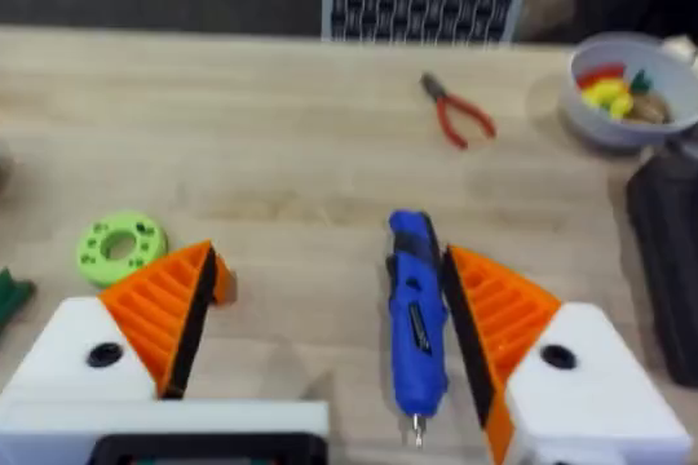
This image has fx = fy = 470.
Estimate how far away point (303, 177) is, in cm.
56.0
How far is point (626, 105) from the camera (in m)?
0.529
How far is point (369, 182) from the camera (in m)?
0.554
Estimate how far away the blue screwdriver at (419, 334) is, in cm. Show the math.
Actual size ≈ 20.6 cm
Opposite edges: (413, 212), (424, 430)
Size in pixels = √((424 - 413)² + (430 - 212)²) = 218 px
Distance = focal length · actual size / size in pixels = 470 · 20.6 / 218 = 44.4 cm
